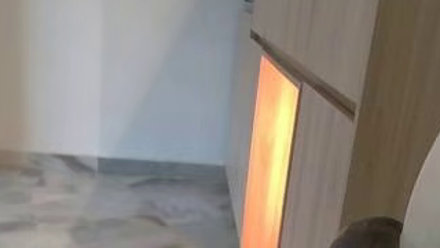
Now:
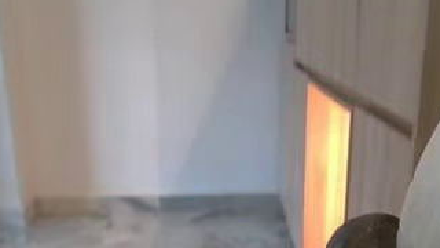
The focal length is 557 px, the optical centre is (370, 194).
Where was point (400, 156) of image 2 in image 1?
[342, 136]
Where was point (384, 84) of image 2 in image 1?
[333, 62]
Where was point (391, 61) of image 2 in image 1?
[341, 39]
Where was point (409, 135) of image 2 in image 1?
[351, 115]
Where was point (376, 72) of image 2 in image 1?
[326, 49]
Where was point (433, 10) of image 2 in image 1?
out of view
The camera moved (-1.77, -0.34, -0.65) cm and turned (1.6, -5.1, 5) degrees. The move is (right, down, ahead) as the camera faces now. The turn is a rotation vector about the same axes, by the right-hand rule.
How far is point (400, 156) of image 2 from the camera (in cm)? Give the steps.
Match in image 1: (342, 136)
Lens distortion: small
With the camera's turn undone = (342, 136) rotated by (-1.6, 5.1, -5) degrees = (387, 152)
Shift in x = 387 - 400 = -13 px
Pixels from centre = 387 - 370 = 17 px
Depth = (focal length · move right - pixels from centre · move ahead) / shift = (557 · (-1.77) - 17 · (-0.65)) / (-13) = (-985.89 - (-11.05)) / (-13) = -974.84 / (-13) = 75.0 cm
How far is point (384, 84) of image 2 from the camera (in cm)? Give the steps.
Match in image 1: (333, 62)
Lens distortion: small
With the camera's turn undone = (333, 62) rotated by (-1.6, 5.1, -5) degrees = (372, 80)
Shift in x = 372 - 384 = -12 px
Pixels from centre = 372 - 370 = 2 px
Depth = (focal length · move right - pixels from centre · move ahead) / shift = (557 · (-1.77) - 2 · (-0.65)) / (-12) = (-985.89 - (-1.3)) / (-12) = -984.59 / (-12) = 82.0 cm
